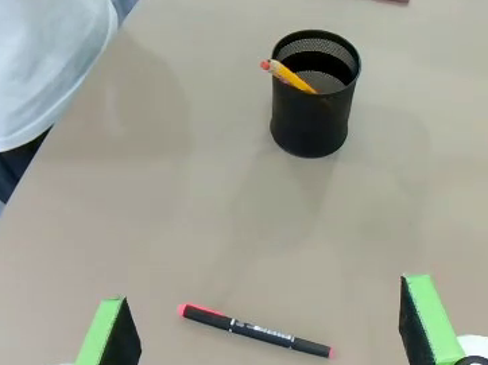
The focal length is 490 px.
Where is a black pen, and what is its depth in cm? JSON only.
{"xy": [190, 311], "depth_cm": 40.4}
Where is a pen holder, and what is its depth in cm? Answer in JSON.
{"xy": [309, 123], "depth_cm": 45.1}
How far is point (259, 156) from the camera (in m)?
0.499
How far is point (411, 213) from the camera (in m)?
0.459
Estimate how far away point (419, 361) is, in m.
0.115
